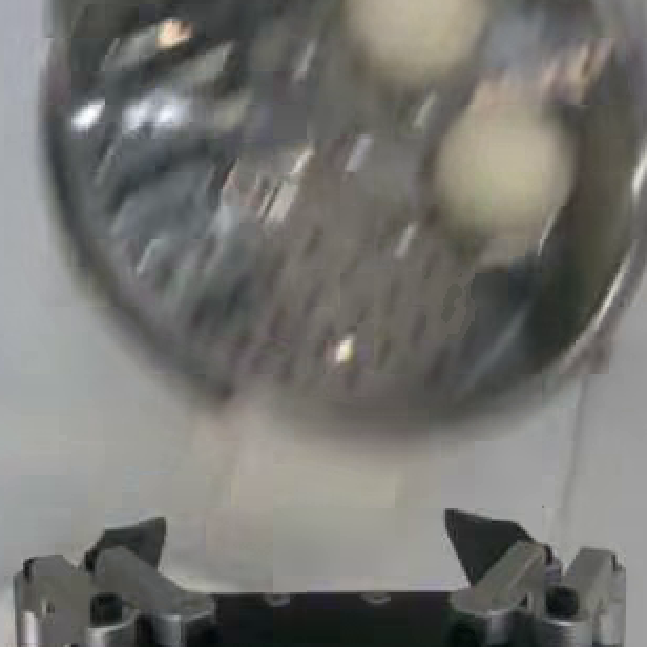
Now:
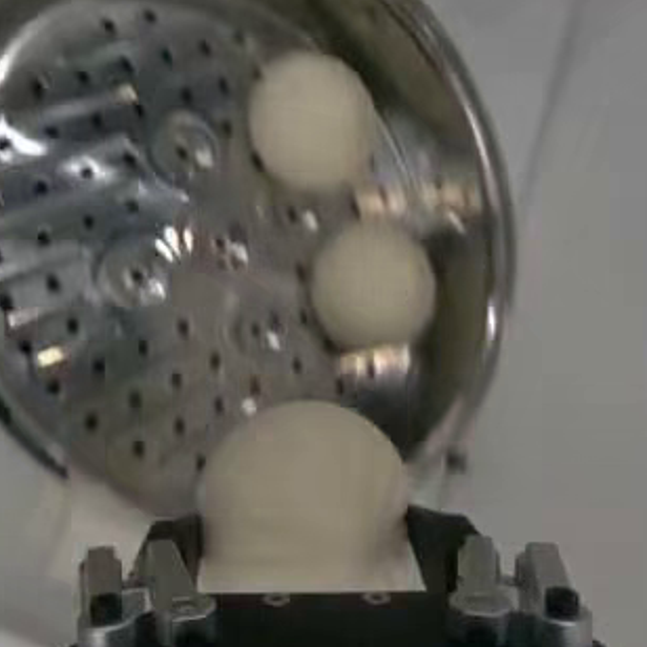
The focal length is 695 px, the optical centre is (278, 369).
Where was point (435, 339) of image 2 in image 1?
[575, 221]
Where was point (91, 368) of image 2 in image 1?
[228, 296]
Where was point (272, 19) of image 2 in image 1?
out of view
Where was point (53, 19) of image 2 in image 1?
out of view
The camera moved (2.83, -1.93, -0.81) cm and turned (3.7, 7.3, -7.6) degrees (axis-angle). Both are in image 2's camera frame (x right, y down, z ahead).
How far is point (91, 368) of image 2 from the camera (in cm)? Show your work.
Match in image 1: (228, 296)
Lens distortion: small
Corrected for the turn = (228, 296) rotated by (-3.7, -7.3, 7.6) degrees = (146, 328)
Shift in x = 146 − 91 = 55 px
Pixels from centre = 146 − 278 = -132 px
Depth = (focal length × move right − pixels from centre × move ahead) ÷ shift = (695 × 2.83 − (-132) × (-0.81)) ÷ 55 = (1966.85 − 106.92) ÷ 55 = 1859.93 ÷ 55 = 33.8 cm
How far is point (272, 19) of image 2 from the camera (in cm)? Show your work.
Match in image 1: out of view, so can't triangulate
Estimated depth ≈ 39.8 cm
